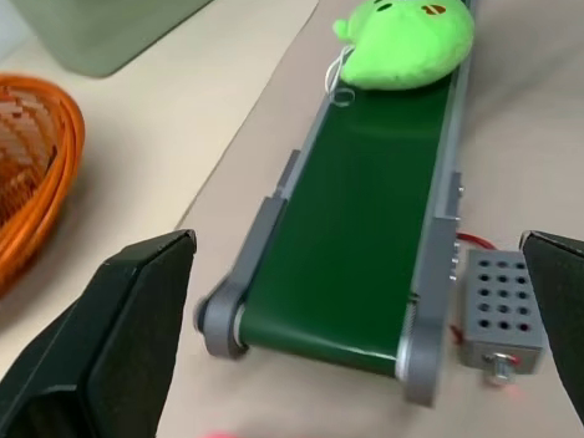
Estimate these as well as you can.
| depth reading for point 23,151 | 16.6 inches |
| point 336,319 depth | 8.4 inches |
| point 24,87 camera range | 15.5 inches |
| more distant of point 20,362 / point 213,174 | point 213,174 |
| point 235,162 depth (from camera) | 15.7 inches |
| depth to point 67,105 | 14.8 inches |
